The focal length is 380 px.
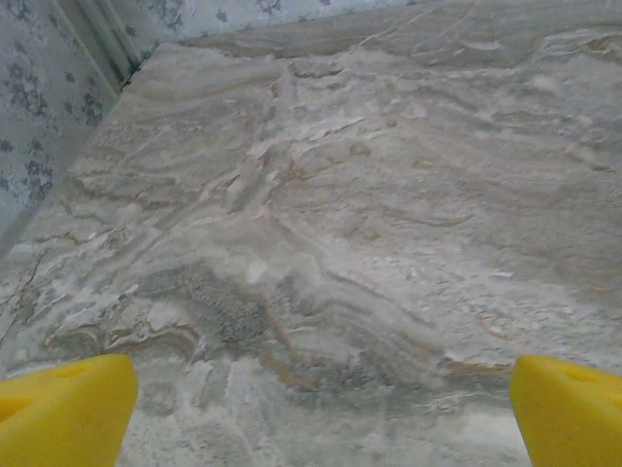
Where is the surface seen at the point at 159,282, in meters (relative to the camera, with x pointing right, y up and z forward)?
(-0.089, -0.028, 0.216)

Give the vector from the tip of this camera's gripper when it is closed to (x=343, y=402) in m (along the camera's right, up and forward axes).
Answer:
(0.010, -0.035, 0.065)

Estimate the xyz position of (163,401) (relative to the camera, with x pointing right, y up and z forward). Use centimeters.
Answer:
(-6.9, -7.6, 17.2)

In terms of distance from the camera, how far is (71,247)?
248 millimetres

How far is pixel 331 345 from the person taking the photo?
0.571ft

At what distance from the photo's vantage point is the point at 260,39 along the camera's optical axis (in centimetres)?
39.7

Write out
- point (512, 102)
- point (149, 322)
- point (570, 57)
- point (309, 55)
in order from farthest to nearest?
point (309, 55) > point (570, 57) > point (512, 102) > point (149, 322)

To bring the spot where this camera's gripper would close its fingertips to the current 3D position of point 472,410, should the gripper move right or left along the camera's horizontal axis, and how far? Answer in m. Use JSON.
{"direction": "right", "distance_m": 0.060}

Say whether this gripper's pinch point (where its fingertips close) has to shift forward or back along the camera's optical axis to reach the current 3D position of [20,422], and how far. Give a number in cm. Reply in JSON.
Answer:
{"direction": "back", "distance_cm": 3.0}

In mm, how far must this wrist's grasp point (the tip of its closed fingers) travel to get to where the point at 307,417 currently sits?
76

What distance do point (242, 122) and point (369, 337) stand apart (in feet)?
0.677

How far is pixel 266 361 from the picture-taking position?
17.5 centimetres

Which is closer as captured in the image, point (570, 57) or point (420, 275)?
point (420, 275)

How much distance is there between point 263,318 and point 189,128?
0.638ft

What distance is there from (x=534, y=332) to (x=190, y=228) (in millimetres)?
194

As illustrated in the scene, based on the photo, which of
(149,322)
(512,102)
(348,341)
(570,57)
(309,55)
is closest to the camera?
(348,341)

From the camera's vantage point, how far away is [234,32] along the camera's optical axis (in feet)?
1.379

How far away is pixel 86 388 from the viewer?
0.076 metres

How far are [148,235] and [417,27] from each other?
299 mm

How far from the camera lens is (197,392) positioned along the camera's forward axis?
17.2 cm

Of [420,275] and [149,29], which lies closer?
[420,275]

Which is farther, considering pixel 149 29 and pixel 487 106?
pixel 149 29

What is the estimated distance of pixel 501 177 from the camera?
0.218m

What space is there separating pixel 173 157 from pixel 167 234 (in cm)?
8.1

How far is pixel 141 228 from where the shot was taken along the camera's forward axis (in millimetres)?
248

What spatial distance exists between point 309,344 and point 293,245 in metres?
0.060

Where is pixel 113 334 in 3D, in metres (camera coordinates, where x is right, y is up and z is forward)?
(-0.107, -0.053, 0.199)
